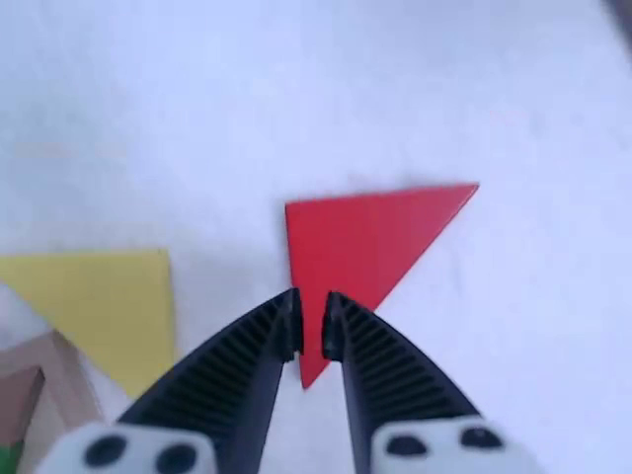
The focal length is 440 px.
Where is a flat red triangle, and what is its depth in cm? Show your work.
Position in the image: (366, 237)
Opposite edges: (292, 201), (393, 288)
Span in the image = sqrt((393 - 292)^2 + (288 - 201)^2) = 133 px
Physical span: about 5.0 cm
Distance from the camera = focal length * physical span / span in the image = 440 * 5.0 / 133 = 16.5 cm
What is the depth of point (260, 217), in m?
0.17
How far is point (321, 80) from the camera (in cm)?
15.8
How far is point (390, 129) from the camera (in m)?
0.16
